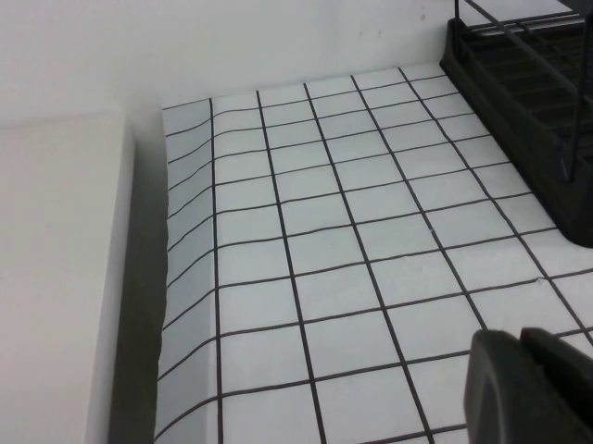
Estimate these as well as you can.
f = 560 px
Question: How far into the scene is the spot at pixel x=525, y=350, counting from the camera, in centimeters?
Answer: It's 10.3 centimeters away.

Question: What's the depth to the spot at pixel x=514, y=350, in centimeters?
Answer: Its depth is about 10.2 centimeters.

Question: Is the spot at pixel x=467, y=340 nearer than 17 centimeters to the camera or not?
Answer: no

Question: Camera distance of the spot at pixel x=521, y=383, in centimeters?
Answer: About 9.0 centimeters.

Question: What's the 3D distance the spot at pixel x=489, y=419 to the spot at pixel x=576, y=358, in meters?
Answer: I'd say 0.019 meters.

